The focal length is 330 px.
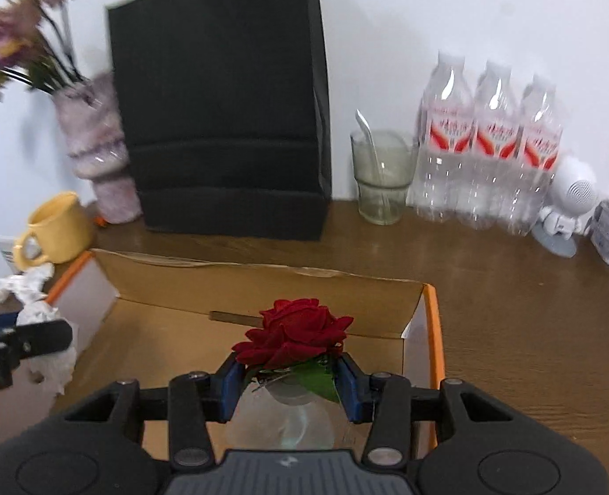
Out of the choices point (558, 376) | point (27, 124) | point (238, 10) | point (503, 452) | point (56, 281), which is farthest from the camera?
point (27, 124)

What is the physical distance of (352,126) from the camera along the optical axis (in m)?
0.43

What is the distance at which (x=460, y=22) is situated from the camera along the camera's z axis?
0.30 m

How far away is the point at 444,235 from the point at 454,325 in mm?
152

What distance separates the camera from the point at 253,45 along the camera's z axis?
282 mm

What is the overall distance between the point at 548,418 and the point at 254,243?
1.247 feet

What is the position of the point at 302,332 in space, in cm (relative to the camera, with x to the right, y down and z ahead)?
(-0.1, 3.4, 12.7)

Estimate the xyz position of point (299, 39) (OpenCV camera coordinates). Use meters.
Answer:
(-0.002, -0.198, 0.267)

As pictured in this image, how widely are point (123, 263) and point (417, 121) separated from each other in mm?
396

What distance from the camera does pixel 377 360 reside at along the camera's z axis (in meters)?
0.26

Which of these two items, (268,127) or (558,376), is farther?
(268,127)

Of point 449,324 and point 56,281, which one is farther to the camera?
point 56,281

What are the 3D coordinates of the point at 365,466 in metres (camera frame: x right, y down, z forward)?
(0.012, 0.041, 0.051)

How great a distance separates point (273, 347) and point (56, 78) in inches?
18.44

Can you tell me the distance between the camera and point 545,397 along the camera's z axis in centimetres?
21.3

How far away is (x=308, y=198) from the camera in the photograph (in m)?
0.37

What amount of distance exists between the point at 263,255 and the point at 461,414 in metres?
0.34

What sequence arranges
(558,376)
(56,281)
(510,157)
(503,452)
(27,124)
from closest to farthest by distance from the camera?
1. (503,452)
2. (558,376)
3. (510,157)
4. (56,281)
5. (27,124)

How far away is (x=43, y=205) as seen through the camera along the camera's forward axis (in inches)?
16.18

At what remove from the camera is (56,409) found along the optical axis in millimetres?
218

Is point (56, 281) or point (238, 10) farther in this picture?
point (56, 281)

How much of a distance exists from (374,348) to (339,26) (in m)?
0.37

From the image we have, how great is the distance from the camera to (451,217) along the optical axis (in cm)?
43.4
